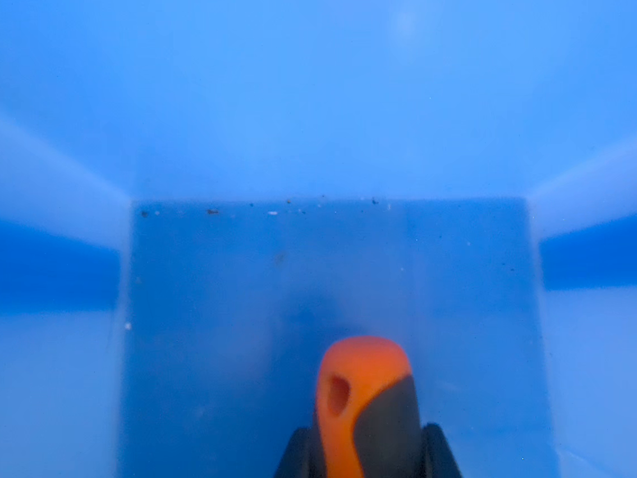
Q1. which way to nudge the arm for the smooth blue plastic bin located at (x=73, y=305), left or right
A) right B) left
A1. B

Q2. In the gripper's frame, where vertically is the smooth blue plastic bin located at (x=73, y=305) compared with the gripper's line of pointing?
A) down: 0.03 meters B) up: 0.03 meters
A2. B

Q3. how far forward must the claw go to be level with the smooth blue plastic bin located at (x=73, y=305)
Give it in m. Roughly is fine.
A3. 0.01 meters

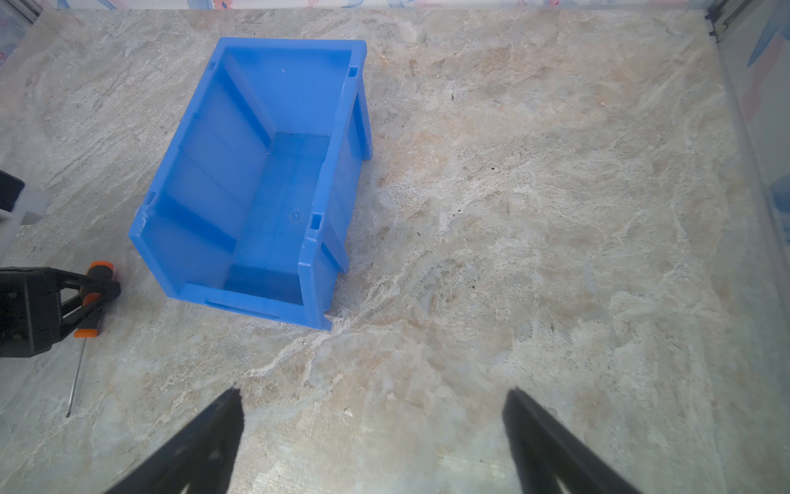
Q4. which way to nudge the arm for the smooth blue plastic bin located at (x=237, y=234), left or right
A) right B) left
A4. B

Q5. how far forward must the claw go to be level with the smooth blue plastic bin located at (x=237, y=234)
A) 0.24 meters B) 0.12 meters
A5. A

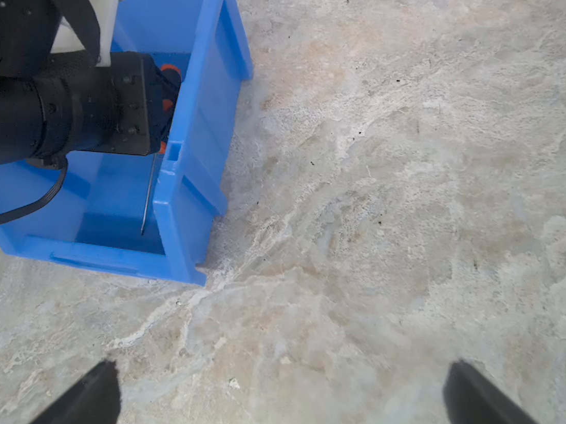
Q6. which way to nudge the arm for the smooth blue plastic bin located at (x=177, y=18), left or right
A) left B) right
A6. A

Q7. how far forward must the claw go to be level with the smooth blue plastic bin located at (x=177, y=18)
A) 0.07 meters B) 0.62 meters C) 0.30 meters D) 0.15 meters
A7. C

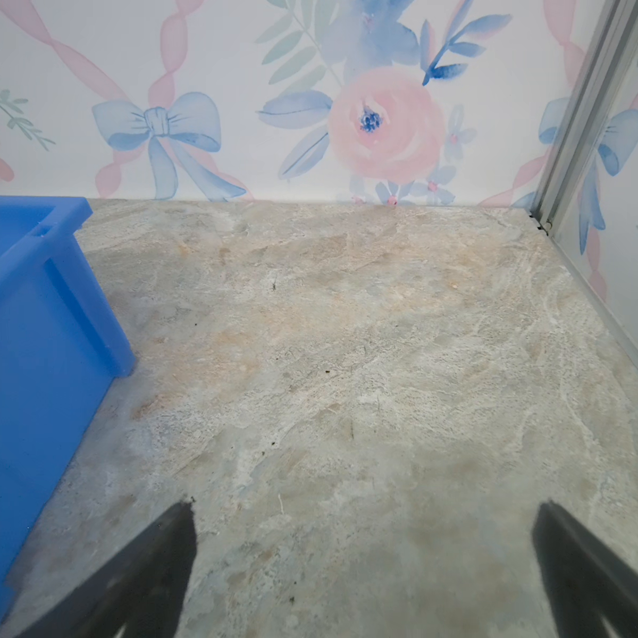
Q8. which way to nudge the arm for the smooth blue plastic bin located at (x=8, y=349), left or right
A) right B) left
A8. B

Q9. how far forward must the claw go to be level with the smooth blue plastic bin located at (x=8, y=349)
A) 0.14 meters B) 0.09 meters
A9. B

